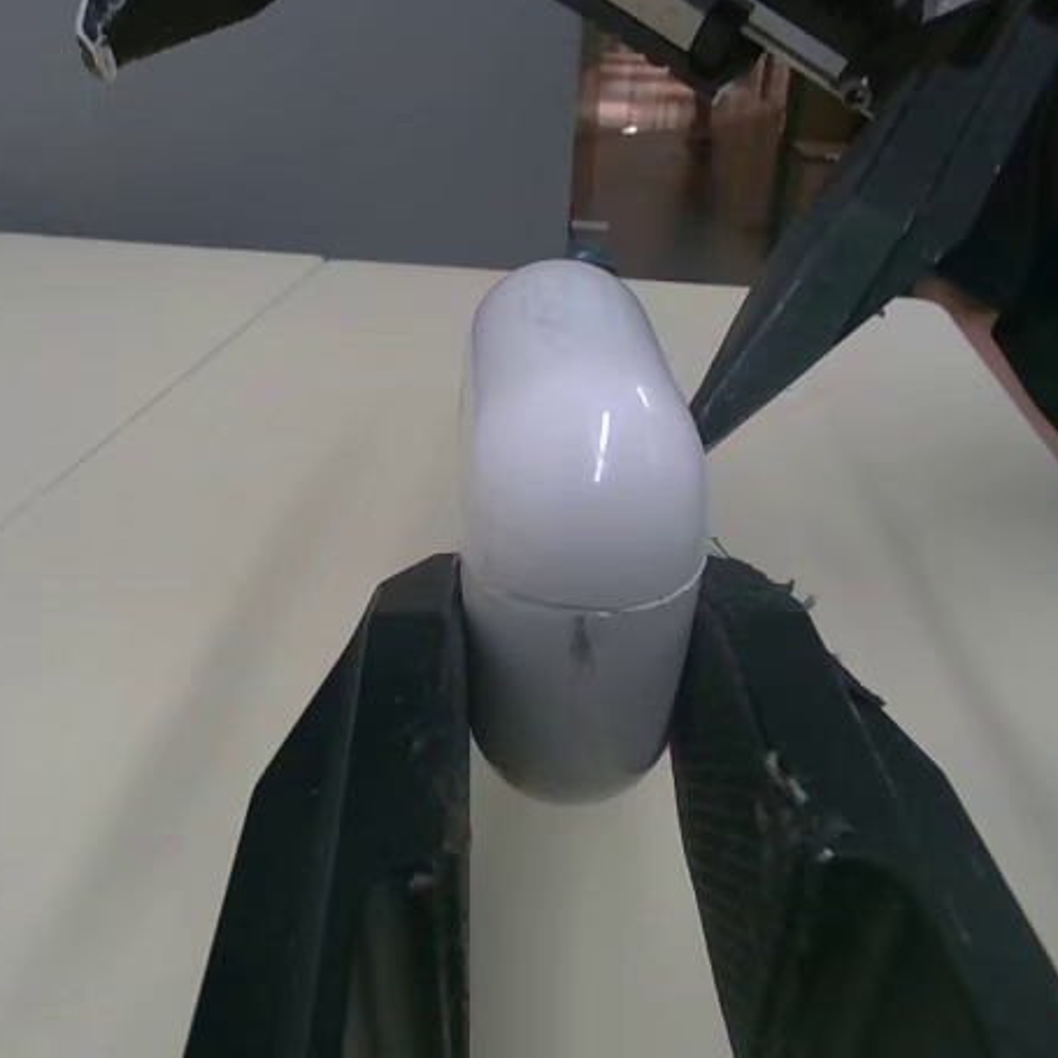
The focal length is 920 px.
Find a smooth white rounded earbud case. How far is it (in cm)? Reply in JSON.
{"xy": [582, 475], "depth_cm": 7.0}
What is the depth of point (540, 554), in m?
0.070
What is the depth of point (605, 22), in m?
0.144
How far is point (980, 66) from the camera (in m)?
0.106
